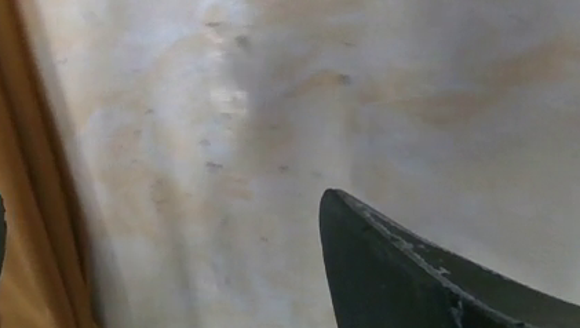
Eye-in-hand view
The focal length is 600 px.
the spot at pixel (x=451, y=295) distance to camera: 0.091m
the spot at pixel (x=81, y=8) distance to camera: 0.184m
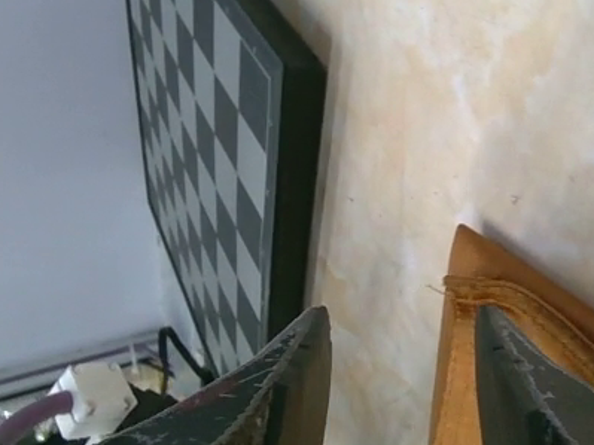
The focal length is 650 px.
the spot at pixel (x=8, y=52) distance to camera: 0.561m
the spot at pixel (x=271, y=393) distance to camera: 0.093m
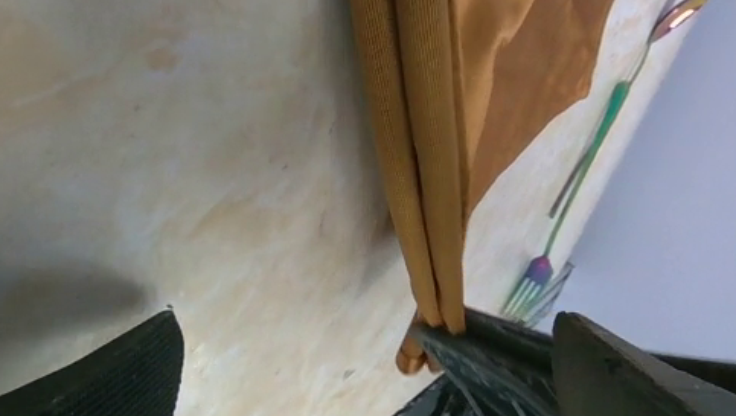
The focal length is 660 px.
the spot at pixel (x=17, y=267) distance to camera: 0.112m
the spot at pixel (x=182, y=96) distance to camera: 0.127m
